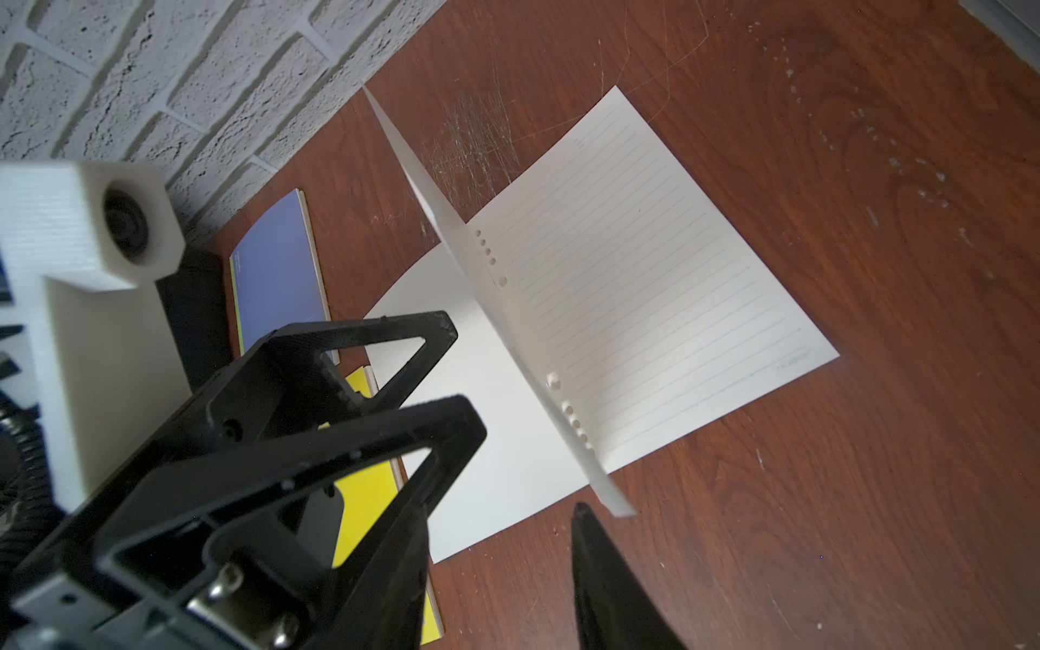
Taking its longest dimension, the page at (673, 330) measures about 0.21 m.
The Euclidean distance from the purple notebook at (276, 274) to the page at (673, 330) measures 0.42 m.
